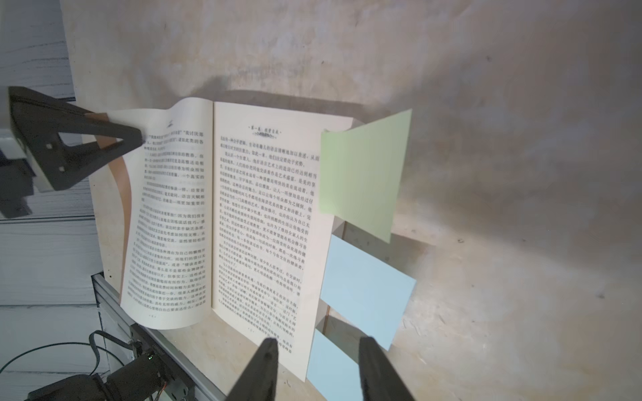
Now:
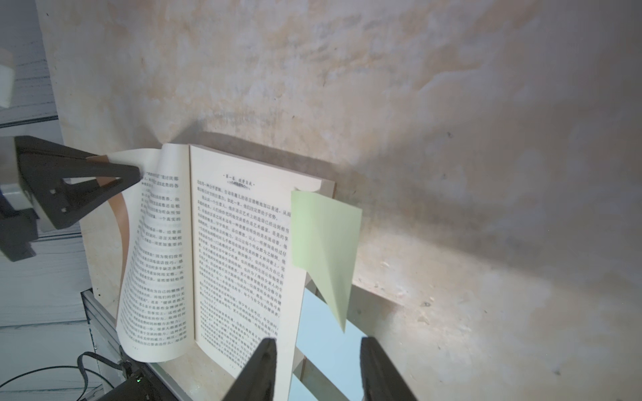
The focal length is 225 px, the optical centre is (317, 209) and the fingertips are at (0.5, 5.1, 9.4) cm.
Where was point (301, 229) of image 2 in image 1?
[330, 171]
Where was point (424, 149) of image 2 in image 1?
[461, 78]
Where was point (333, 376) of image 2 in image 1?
[359, 324]
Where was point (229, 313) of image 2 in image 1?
[249, 273]
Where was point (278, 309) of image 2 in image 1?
[302, 261]
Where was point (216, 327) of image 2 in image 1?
[235, 289]
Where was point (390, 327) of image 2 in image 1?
[420, 269]
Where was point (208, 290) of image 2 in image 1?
[227, 252]
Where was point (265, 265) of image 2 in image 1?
[290, 216]
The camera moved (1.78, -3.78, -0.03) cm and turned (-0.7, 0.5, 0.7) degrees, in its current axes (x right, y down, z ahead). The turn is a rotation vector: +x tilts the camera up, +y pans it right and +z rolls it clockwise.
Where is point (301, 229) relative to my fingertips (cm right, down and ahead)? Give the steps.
Match in image 1: (330, 171)
Lens distortion: small
Corrected for the turn = (330, 171) rotated by (0.7, -0.5, -0.7) degrees = (328, 168)
Shift in y = 168 - 229 = -61 px
Pixels from centre = 168 - 209 = -41 px
Depth = (focal length * move down - pixels from centre * move ahead) / shift = (225 * (-3.78) - (-41) * (-0.03)) / (-61) = (-850.5 - 1.23) / (-61) = -851.73 / (-61) = 14.0 cm
Right of the camera = (x - centre x) * depth / focal length = (301 - 317) * 14.0 / 225 = -1.0 cm
Down from the camera = (y - centre y) * depth / focal length = (229 - 209) * 14.0 / 225 = 1.2 cm
Offset = (right, down, depth) - fingertips = (-1.0, 1.2, 14.0) - (0.5, 5.1, 9.4) = (-1.5, -3.9, 4.6) cm
Between the fingers? no
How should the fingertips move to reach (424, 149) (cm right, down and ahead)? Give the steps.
Match in image 1: (461, 78)
Lens distortion: small
Corrected for the turn = (461, 78) rotated by (0.7, -0.5, -0.7) degrees = (458, 73)
Shift in y = 73 - 149 = -76 px
Pixels from centre = 73 - 209 = -136 px
Depth = (focal length * move down - pixels from centre * move ahead) / shift = (225 * (-3.78) - (-136) * (-0.03)) / (-76) = (-850.5 - 4.08) / (-76) = -854.58 / (-76) = 11.2 cm
Right of the camera: about 5.3 cm
Down from the camera: about -2.8 cm
Offset = (right, down, depth) - fingertips = (5.3, -2.8, 11.2) - (0.5, 5.1, 9.4) = (4.8, -7.9, 1.8) cm
Between the fingers? no
